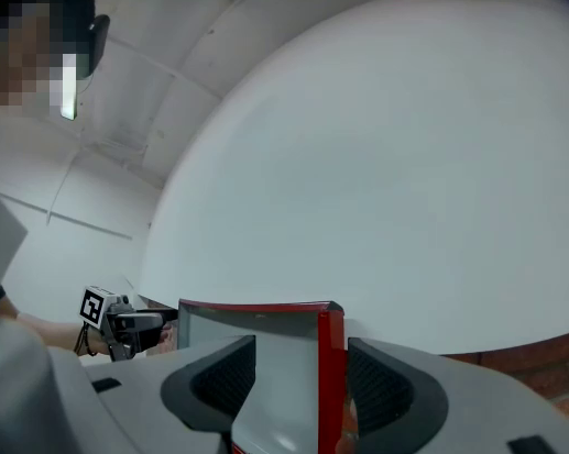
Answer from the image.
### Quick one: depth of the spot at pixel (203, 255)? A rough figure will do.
36 centimeters

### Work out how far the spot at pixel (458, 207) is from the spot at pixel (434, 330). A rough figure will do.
10 centimeters

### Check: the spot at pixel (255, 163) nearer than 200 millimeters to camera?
no

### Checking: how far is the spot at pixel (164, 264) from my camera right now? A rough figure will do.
66 centimeters

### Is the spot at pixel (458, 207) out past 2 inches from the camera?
yes

